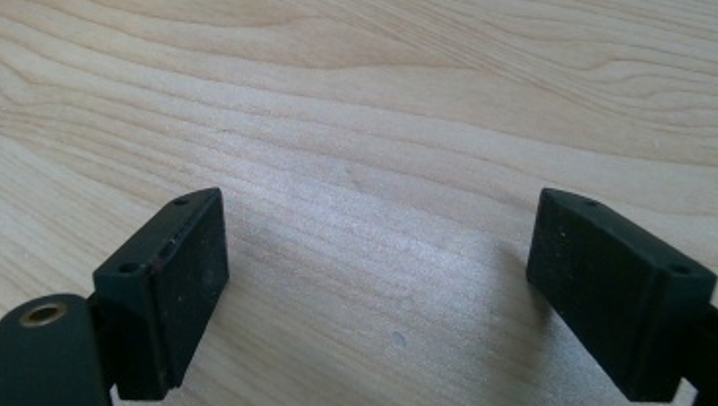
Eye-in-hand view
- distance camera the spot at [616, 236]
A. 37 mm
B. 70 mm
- B
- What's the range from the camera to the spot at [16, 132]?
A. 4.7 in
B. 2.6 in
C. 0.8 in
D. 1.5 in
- A
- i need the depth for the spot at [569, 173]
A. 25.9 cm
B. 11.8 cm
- B
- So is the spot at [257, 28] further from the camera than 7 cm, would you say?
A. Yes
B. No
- A
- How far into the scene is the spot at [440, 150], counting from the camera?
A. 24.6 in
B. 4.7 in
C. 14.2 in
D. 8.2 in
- B
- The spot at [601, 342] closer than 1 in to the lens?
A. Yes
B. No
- B
